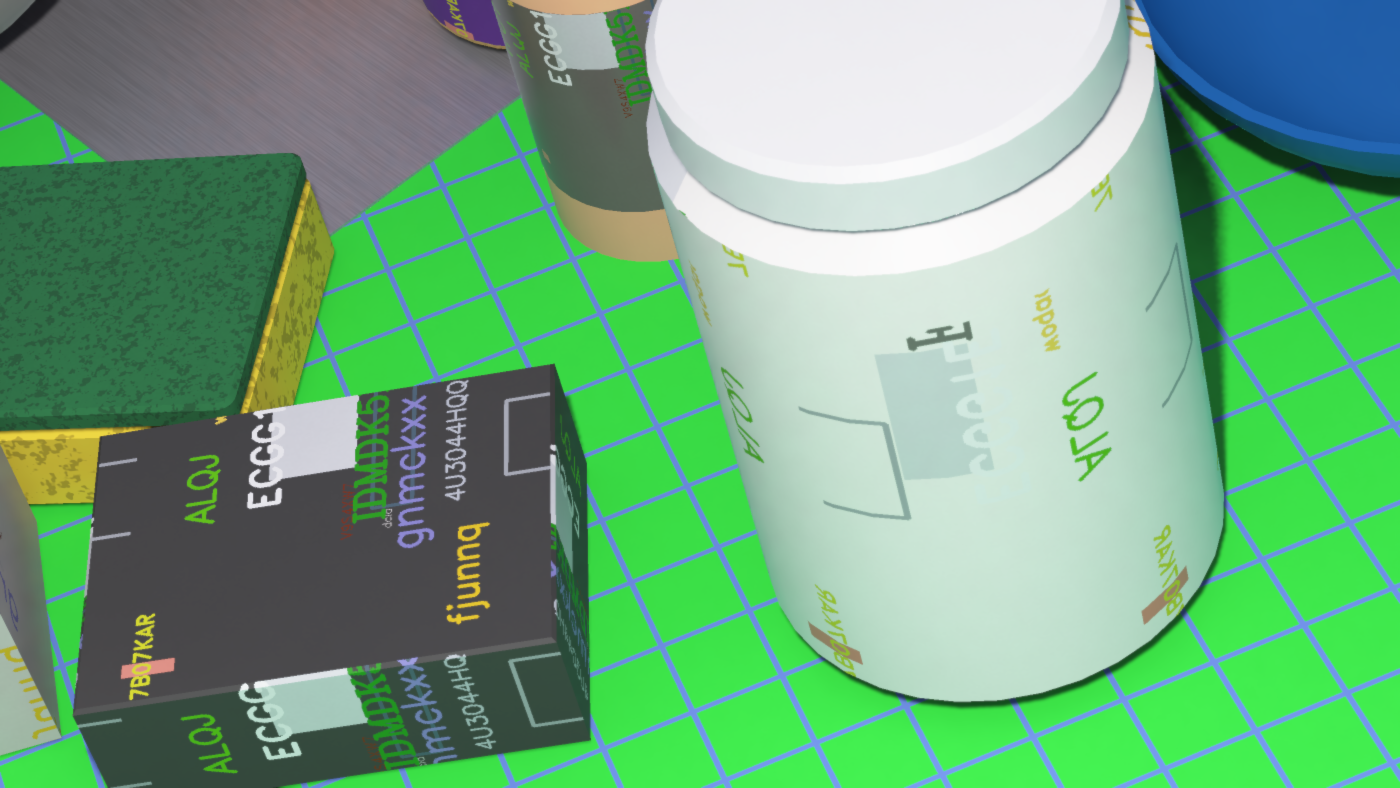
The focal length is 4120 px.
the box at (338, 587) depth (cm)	78.5
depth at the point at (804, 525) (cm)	74.9
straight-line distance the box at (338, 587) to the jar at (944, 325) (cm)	15.0
